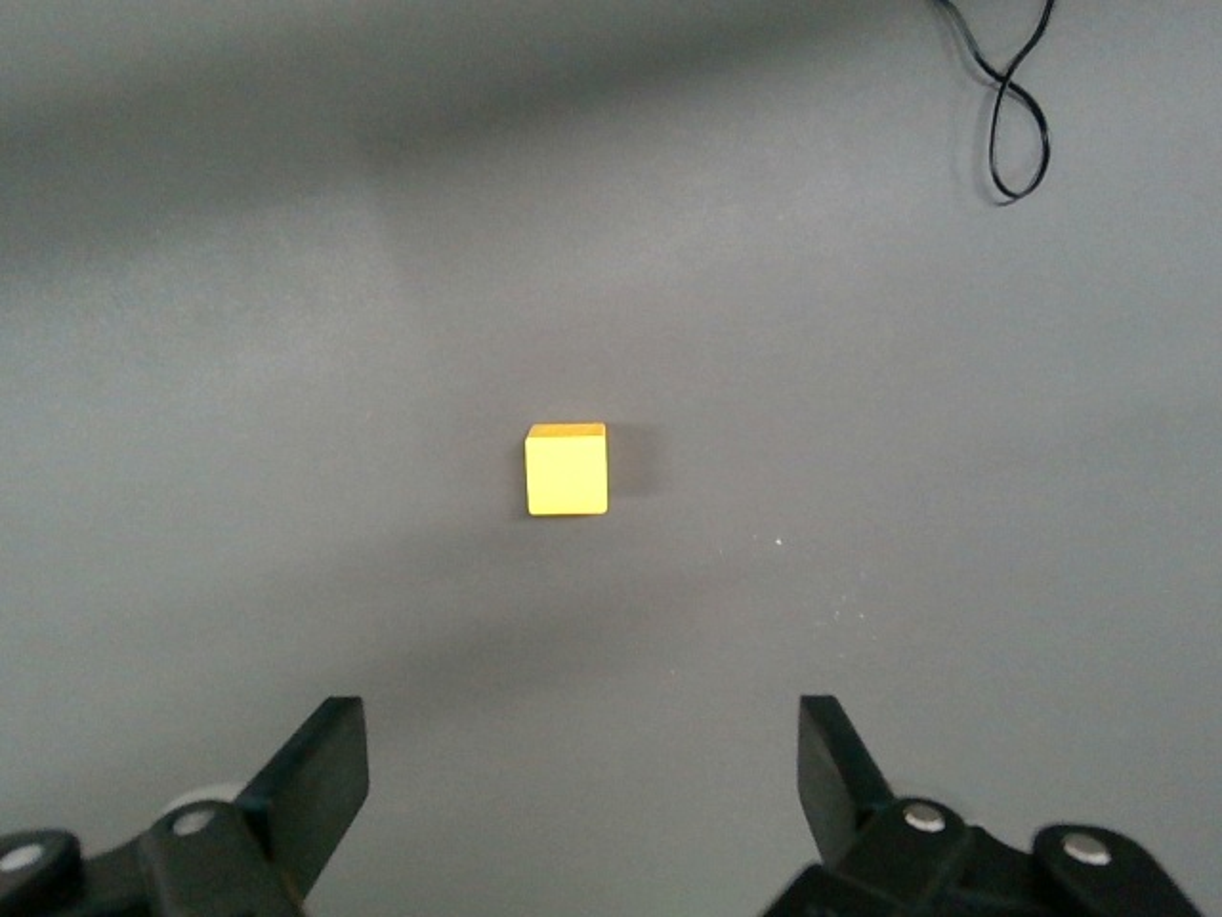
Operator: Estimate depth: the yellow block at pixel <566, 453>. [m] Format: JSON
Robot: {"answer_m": 0.461}
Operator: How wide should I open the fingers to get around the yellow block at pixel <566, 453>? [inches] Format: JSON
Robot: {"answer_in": 2.0}
